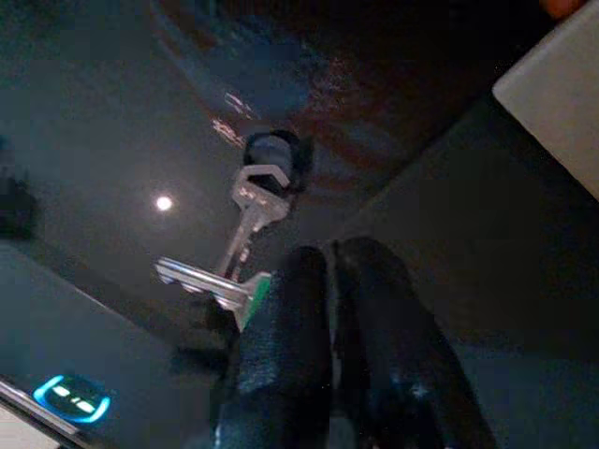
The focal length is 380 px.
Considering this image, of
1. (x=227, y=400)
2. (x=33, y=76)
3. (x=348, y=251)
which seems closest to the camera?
(x=227, y=400)

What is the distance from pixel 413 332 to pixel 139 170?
11.3 centimetres

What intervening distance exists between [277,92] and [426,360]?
123mm

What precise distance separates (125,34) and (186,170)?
2.37 inches

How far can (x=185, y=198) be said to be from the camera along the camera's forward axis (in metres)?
0.137

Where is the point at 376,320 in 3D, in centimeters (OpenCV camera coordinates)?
(1.4, 1.8, 6.7)

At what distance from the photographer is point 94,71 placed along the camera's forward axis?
0.142 m

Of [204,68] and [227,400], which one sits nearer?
[227,400]

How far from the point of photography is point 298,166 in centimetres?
14.9

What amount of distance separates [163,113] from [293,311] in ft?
0.350

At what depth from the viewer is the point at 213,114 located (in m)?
0.146

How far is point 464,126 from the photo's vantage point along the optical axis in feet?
0.515

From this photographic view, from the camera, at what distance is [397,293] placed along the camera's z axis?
0.239 feet

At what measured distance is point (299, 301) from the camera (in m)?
0.071

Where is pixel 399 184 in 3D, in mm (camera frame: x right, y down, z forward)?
(40, -14, 153)

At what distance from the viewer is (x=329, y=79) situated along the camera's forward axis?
157 millimetres
